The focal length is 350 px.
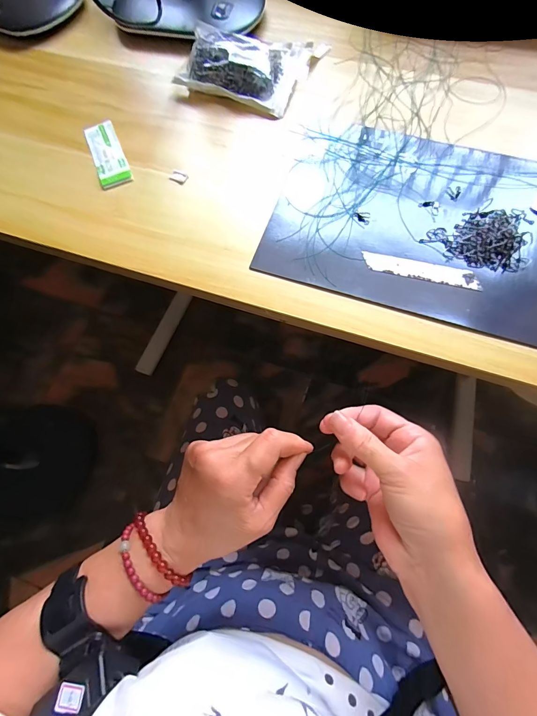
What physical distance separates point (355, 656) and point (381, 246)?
0.414 m

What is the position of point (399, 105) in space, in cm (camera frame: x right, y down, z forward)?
(14.2, -27.4, 37.5)

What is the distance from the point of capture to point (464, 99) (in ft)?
1.229

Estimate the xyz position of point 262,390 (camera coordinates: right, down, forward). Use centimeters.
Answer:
(-2.1, 10.9, 117.1)

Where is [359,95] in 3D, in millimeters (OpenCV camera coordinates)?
(100, -291, 382)

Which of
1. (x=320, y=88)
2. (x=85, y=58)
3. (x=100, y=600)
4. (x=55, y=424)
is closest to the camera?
(x=100, y=600)

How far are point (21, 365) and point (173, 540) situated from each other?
126.3 cm

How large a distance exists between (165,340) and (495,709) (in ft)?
3.592

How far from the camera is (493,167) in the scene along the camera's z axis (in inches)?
13.25

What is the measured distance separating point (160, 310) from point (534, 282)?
1.061 meters

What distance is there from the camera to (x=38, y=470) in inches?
42.64

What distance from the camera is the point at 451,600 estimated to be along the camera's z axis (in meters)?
0.217

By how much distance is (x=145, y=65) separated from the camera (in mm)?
415

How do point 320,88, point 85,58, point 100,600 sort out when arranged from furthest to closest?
1. point 85,58
2. point 320,88
3. point 100,600

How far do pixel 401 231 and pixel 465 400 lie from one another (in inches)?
35.34

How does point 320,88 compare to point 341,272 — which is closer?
point 341,272

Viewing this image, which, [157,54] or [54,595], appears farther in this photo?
[157,54]

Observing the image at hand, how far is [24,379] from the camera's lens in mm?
1162

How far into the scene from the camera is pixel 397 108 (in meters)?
0.374

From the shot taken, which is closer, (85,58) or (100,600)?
(100,600)

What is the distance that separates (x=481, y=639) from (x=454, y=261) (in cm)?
27.5

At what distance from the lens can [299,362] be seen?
1.168 m

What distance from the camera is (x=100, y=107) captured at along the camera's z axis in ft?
1.272
